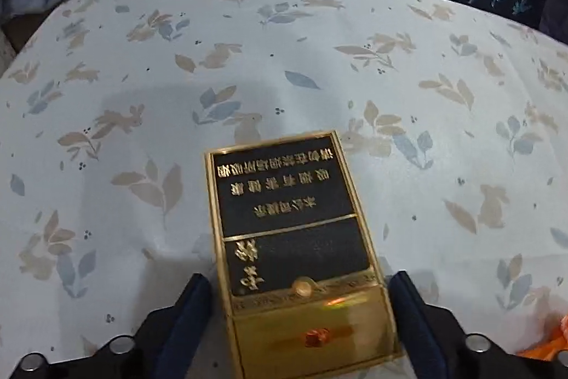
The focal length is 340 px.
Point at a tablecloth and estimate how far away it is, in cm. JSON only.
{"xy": [76, 173], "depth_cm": 13.9}
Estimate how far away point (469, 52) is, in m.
0.190
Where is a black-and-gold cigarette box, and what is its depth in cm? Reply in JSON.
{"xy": [296, 254], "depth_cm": 11.4}
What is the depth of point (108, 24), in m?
0.197
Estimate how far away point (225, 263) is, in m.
0.112
